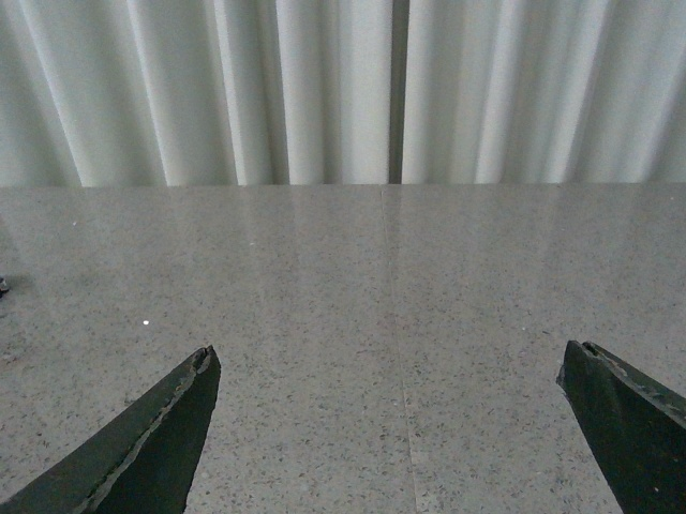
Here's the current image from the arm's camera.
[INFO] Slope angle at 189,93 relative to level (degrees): 87
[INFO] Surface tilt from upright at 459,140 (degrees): 2
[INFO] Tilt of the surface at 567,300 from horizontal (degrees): 0
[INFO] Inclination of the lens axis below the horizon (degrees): 30
